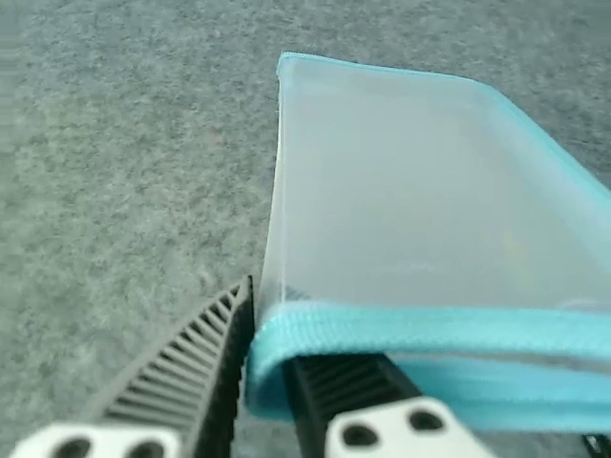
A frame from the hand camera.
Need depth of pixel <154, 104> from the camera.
Around 27.5 centimeters.

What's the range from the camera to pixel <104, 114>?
Around 26.9 centimeters.

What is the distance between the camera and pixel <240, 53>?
Around 31.0 centimeters.

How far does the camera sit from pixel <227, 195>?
Around 24.5 centimeters.

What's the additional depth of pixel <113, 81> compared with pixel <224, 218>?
Around 4.6 centimeters.

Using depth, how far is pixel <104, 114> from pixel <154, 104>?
Around 3.1 centimeters.

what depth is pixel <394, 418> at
Around 7.4 centimeters.

